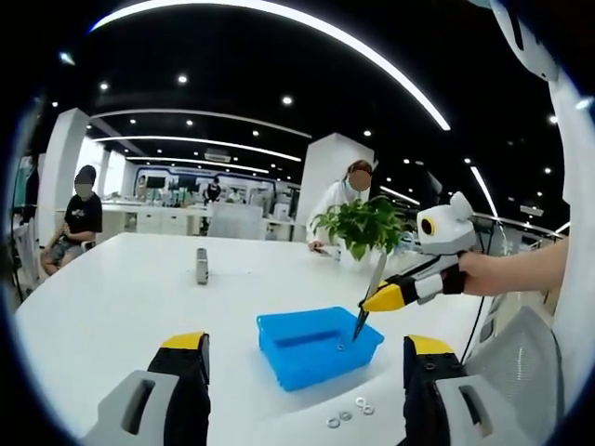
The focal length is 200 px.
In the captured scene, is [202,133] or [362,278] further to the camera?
[202,133]

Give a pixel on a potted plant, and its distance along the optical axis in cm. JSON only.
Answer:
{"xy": [363, 226], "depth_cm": 70.8}

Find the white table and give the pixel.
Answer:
[140, 297]

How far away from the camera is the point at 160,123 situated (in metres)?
2.694

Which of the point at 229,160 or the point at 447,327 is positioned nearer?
the point at 447,327

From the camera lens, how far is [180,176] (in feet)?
13.701

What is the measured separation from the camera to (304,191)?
365.8 centimetres

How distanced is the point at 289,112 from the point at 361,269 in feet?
10.147

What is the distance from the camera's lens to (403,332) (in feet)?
1.215

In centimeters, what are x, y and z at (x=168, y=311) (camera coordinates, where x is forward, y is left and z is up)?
(29.6, 27.4, -13.7)

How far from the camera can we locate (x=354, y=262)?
830mm

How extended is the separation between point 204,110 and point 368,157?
3.196 meters

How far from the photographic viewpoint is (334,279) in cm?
68.4

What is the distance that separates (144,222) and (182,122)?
2534mm

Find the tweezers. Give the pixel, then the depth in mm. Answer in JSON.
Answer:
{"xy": [377, 272], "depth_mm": 223}

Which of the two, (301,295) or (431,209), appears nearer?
(431,209)

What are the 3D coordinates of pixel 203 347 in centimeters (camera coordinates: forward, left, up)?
(8.3, 5.6, -5.7)

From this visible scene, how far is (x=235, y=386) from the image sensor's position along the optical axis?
0.186m

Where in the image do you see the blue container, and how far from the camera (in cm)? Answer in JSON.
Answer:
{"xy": [316, 347], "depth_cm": 29.8}

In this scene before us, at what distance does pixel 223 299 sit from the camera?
40.6 cm

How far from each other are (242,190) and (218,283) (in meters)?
4.741
